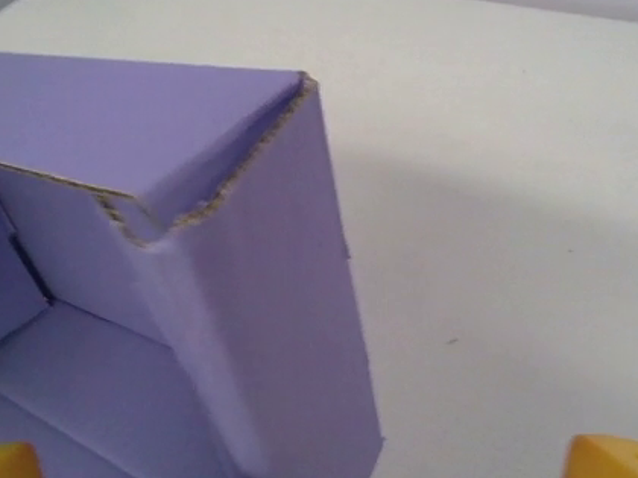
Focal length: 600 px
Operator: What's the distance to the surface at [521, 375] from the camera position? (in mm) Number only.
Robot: 282
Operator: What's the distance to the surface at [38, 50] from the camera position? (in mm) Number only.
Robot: 564
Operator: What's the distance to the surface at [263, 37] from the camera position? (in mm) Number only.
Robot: 513
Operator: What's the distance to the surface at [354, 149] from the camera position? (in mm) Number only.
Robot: 402
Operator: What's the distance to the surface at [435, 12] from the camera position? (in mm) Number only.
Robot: 495
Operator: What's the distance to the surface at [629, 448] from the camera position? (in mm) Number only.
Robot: 86
